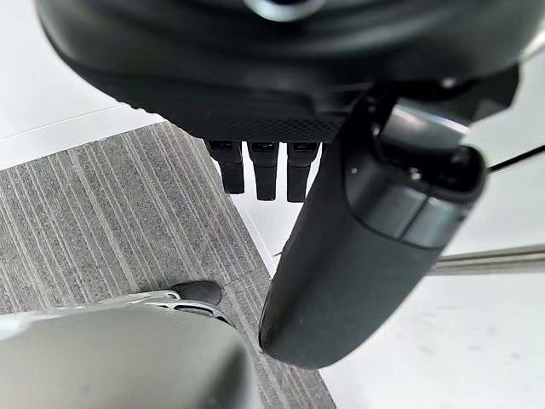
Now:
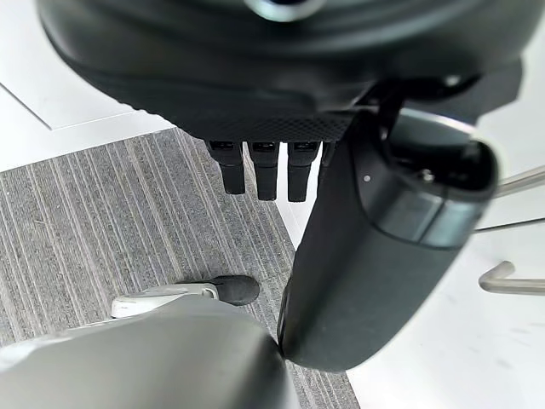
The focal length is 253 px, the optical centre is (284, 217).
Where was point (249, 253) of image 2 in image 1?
[209, 258]
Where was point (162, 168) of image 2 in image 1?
[109, 176]
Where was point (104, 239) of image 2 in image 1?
[50, 254]
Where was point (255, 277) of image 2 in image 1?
[217, 281]
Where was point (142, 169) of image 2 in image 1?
[88, 179]
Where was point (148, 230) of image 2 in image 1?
[98, 242]
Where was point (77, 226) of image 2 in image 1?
[21, 243]
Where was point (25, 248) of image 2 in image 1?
out of view
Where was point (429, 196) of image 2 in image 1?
moved
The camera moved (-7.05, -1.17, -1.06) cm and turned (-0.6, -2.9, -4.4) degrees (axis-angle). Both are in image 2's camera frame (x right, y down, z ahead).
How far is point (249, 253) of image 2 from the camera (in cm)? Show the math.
In image 1: (209, 258)
Lens distortion: small
With the camera's turn undone = (209, 258) rotated by (0.6, 2.9, 4.4) degrees = (220, 249)
Shift in x = 220 - 249 = -29 px
Pixels from centre = 220 - 284 = -64 px
Depth = (focal length * move right - pixels from centre * move ahead) / shift = (253 * (-7.05) - (-64) * (-1.06)) / (-29) = (-1783.65 - 67.84) / (-29) = -1851.49 / (-29) = 63.8 cm
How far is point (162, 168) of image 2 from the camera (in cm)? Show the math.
In image 1: (109, 176)
Lens distortion: small
With the camera's turn undone = (109, 176) rotated by (0.6, 2.9, 4.4) degrees = (131, 162)
Shift in x = 131 - 162 = -31 px
Pixels from centre = 131 - 284 = -153 px
Depth = (focal length * move right - pixels from centre * move ahead) / shift = (253 * (-7.05) - (-153) * (-1.06)) / (-31) = (-1783.65 - 162.18) / (-31) = -1945.83 / (-31) = 62.8 cm
